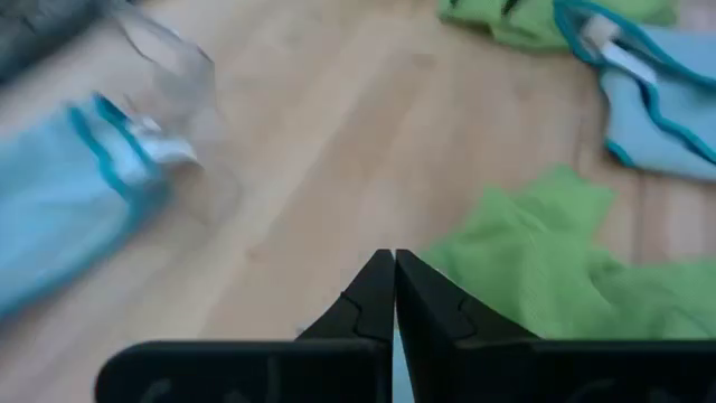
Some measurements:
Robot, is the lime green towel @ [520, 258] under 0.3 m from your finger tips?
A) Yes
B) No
A)
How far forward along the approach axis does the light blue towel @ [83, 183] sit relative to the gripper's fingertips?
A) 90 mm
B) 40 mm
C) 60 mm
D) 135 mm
D)
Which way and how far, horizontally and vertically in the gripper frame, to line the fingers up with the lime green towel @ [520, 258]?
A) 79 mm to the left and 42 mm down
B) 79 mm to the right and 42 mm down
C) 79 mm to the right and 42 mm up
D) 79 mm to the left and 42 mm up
B)
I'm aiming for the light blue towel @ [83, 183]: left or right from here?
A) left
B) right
A)
